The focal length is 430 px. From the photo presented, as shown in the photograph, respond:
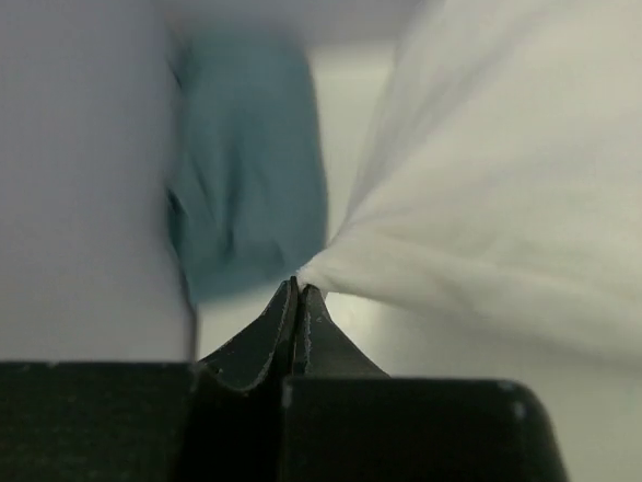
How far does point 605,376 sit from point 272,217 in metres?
0.334

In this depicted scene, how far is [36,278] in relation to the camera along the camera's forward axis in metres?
0.254

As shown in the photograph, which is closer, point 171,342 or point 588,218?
point 588,218

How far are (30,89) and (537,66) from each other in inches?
15.39

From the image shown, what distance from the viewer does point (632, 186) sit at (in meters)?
0.342

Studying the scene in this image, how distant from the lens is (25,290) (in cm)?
24.6

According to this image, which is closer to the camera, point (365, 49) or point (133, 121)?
point (133, 121)

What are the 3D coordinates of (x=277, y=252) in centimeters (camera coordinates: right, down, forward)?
(-4.2, 1.1, 41.3)

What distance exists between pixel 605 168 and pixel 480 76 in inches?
5.22

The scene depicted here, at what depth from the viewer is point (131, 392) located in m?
0.033

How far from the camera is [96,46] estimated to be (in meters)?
0.313

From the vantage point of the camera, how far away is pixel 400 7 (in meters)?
0.381

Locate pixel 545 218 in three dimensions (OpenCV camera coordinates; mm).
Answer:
(182, -18, 346)

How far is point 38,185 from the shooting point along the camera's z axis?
0.257 m

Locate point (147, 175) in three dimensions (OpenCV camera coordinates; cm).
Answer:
(-15.5, -5.8, 38.0)

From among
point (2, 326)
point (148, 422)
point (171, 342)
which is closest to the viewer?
point (148, 422)

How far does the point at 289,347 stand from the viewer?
0.090 metres

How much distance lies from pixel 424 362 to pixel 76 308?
0.291 m

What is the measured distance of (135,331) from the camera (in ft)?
1.167

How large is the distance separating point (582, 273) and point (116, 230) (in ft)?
1.201

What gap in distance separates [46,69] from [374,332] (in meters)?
0.328

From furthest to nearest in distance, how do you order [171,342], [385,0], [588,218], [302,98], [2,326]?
[302,98] → [171,342] → [385,0] → [588,218] → [2,326]

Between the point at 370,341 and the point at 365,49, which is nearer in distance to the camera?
the point at 370,341
